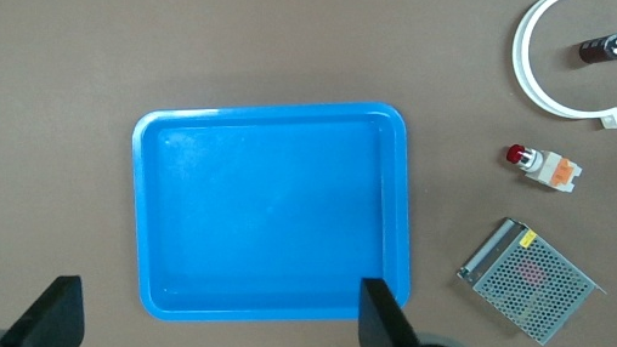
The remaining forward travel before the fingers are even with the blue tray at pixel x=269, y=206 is 43.4 centimeters.
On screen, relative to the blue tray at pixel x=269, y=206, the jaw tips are lower.
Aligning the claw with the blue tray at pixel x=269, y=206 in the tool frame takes 3.3 centimeters right and 7.9 centimeters down.
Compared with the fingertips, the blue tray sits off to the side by 3.3 centimeters right.
